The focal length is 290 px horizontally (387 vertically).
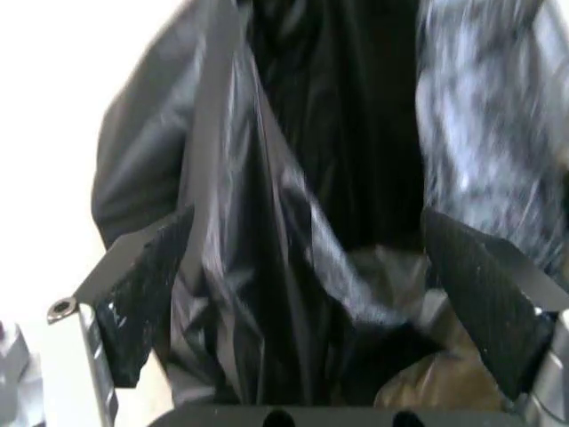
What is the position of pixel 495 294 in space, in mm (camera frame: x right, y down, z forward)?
(60, 17, 81)

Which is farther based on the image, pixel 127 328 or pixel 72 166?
pixel 72 166

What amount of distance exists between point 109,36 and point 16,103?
65 mm

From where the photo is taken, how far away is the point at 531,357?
71 millimetres

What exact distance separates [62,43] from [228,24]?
0.347 feet

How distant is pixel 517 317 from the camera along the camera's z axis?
0.242 ft

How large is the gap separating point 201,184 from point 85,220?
12.3 cm

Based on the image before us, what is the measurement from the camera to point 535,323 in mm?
69

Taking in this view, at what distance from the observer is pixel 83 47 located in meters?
0.179

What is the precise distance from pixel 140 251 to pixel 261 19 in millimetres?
138

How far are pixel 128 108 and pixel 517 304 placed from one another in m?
0.200

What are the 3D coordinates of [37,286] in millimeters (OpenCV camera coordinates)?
(-193, 42, 223)

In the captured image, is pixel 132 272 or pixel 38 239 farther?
pixel 38 239

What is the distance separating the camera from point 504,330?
0.257ft

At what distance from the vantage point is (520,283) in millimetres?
75

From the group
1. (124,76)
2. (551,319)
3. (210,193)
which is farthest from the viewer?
(124,76)

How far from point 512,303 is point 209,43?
16.7cm

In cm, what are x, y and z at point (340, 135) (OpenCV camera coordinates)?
(4.1, -4.3, 20.8)

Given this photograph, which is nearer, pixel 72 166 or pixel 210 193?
pixel 210 193

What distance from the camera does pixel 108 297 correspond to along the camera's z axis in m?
0.073

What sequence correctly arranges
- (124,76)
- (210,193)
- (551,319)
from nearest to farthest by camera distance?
(551,319)
(210,193)
(124,76)

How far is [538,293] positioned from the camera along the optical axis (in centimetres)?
7.2

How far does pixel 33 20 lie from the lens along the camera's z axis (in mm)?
166
